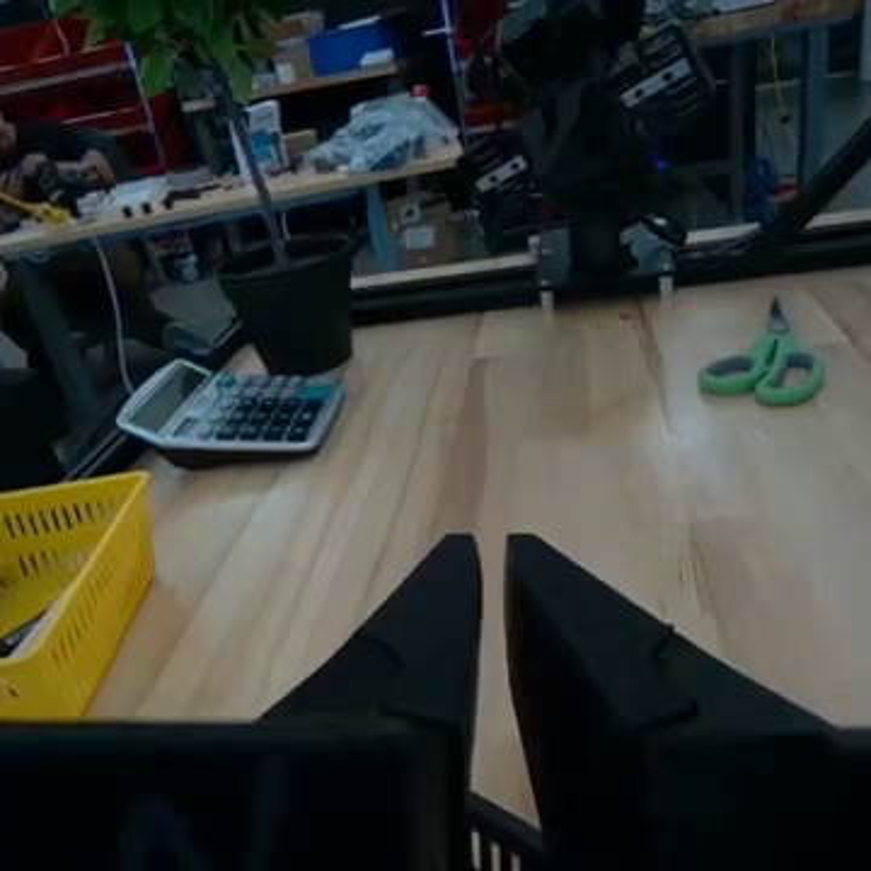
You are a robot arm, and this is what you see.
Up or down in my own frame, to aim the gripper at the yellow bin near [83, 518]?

down

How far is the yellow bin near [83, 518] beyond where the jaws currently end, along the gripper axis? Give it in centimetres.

roughly 30.5 cm

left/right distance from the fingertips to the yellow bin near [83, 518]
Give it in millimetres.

209 mm left

